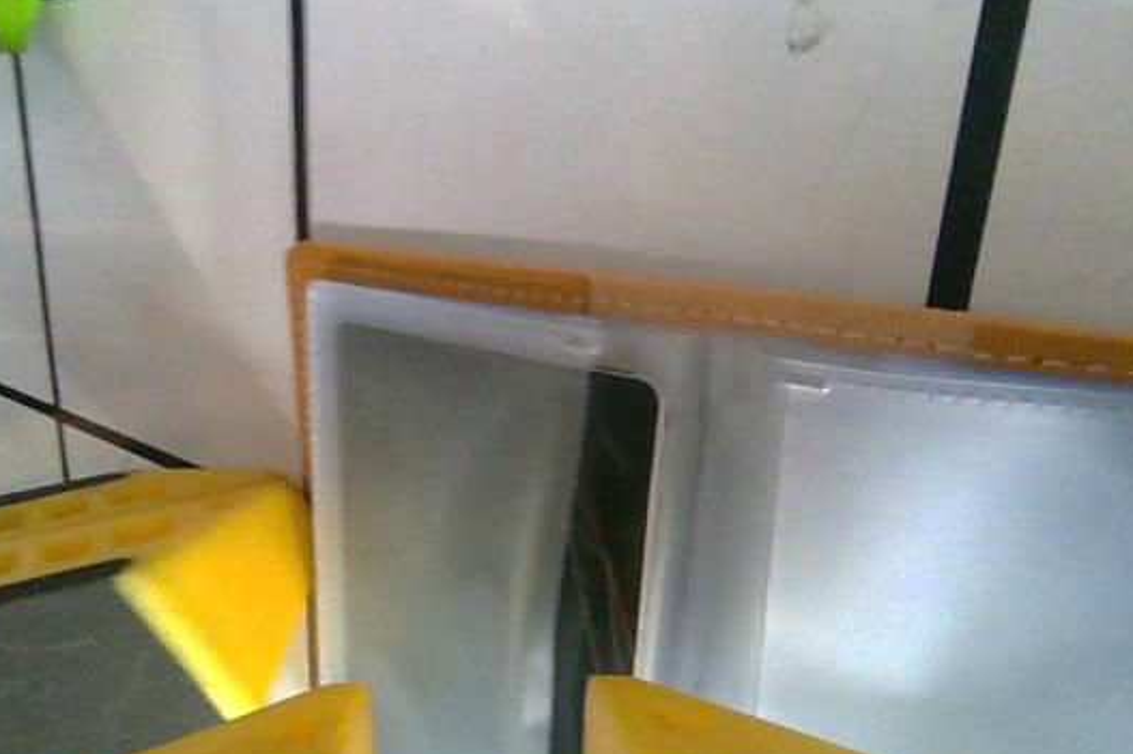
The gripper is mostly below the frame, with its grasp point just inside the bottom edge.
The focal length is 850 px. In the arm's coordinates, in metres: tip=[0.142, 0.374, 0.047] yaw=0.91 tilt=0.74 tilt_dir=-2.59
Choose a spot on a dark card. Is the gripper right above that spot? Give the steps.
Dark card: at (605, 514)
Going straight down, the gripper lands at: (602, 639)
Gap right in the picture ≈ 0.000 m
Gap up in the picture ≈ 0.018 m
Picture right, in the arm's axes = (cos(yaw), sin(yaw)) = (cos(0.91), sin(0.91)) = (0.614, 0.790)
Picture up, in the arm's axes = (-sin(yaw), cos(yaw)) = (-0.790, 0.614)
Move = gap right · picture right + gap up · picture up = 0.000 · (0.614, 0.790) + 0.018 · (-0.790, 0.614) = (-0.014, 0.011) m
Target = tip + move = (0.142, 0.374) + (-0.014, 0.011) = (0.128, 0.385) m
Length of the move = √((-0.014)² + 0.011²) = 0.018 m
Lined up (within 0.02 m)? 0.018 < 0.02, so yes
